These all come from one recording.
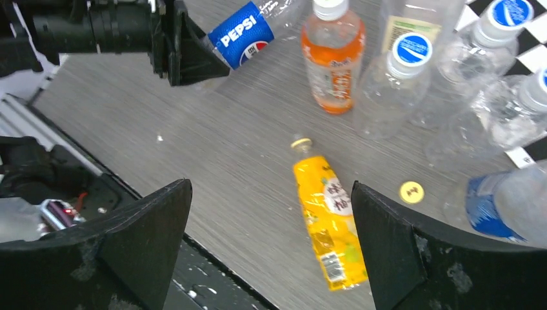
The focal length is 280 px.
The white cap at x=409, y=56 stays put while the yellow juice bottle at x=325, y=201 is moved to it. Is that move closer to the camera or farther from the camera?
Closer.

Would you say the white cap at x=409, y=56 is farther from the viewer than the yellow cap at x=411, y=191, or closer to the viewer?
Closer.

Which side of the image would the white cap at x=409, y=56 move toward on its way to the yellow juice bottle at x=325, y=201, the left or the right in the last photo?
Left.

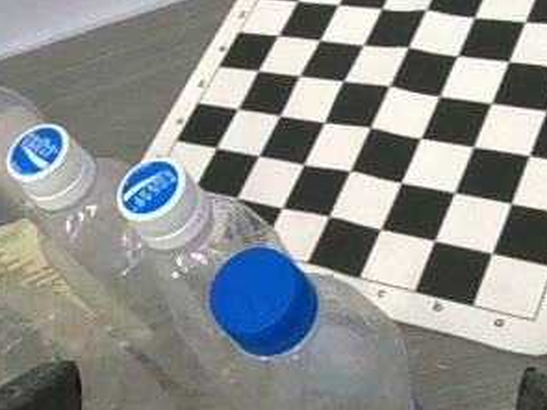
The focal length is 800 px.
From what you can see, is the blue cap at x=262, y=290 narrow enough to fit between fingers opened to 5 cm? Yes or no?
Yes.

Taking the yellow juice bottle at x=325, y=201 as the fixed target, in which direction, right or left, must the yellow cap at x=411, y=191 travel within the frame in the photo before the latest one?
Left.

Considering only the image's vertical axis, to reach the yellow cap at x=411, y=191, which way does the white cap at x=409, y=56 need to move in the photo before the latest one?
Down.

